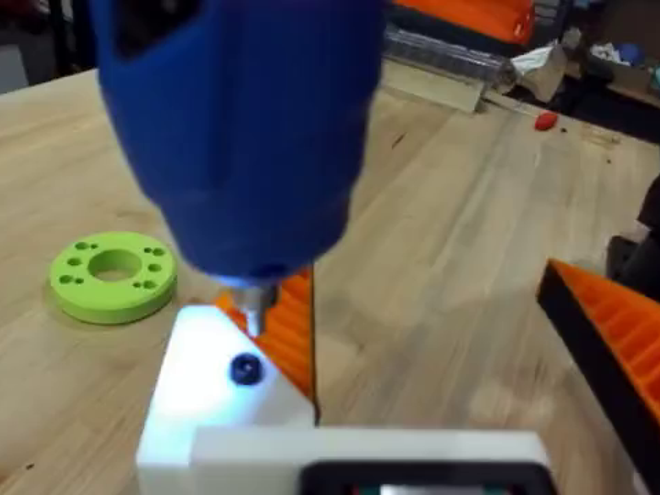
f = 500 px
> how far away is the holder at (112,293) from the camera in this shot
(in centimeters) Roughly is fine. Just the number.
35
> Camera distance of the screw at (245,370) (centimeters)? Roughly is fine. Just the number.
12
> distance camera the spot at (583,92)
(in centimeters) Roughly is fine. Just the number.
158
